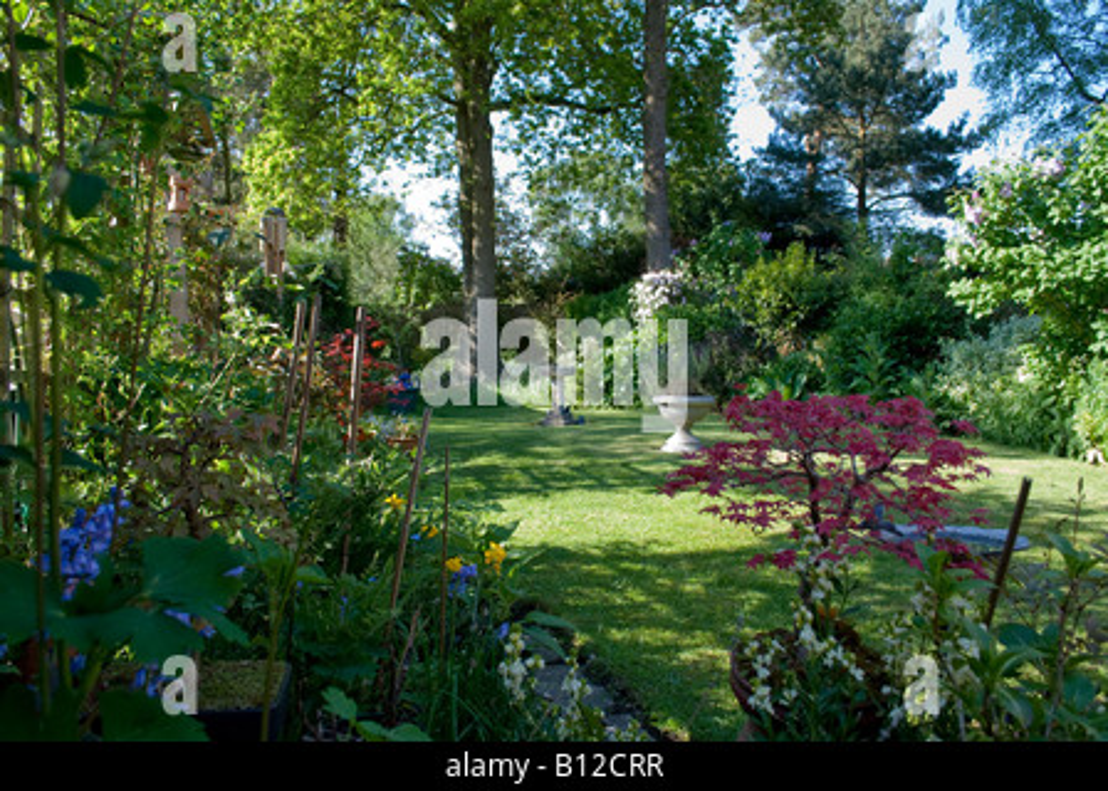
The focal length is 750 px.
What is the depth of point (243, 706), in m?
1.420
